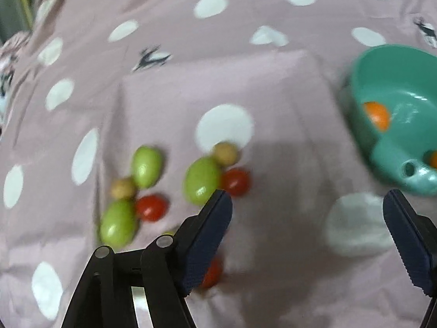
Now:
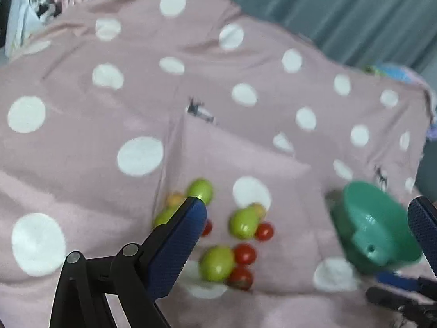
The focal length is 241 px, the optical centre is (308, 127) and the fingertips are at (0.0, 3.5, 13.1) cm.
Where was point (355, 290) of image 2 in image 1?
[391, 243]
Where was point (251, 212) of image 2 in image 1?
[205, 162]
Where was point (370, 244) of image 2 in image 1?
[406, 162]
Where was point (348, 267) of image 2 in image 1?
[376, 206]
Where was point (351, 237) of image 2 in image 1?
[371, 153]
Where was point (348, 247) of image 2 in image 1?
[373, 168]
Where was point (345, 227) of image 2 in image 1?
[365, 135]
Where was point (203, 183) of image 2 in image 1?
[144, 150]
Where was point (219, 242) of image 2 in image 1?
[179, 219]
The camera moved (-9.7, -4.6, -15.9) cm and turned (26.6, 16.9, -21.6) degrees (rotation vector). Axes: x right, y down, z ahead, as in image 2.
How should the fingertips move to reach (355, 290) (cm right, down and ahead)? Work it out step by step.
In image 1: (391, 243)
Lens distortion: too large to triangulate
Depth by eye ≈ 27.9 cm
Right of the camera ≈ 6.6 cm
Down from the camera ≈ 22.9 cm
From the fingertips = (right, down, depth) - fingertips = (6.6, 22.9, 27.9) - (0.0, 3.5, 13.1) = (6.6, 19.4, 14.8) cm
Between the fingers? no
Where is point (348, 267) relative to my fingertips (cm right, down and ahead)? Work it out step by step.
In image 1: (376, 206)
Lens distortion: too large to triangulate
Depth by eye ≈ 31.0 cm
Right of the camera ≈ 5.9 cm
Down from the camera ≈ 20.7 cm
From the fingertips = (right, down, depth) - fingertips = (5.9, 20.7, 31.0) - (0.0, 3.5, 13.1) = (5.9, 17.2, 17.9) cm
Between the fingers? no
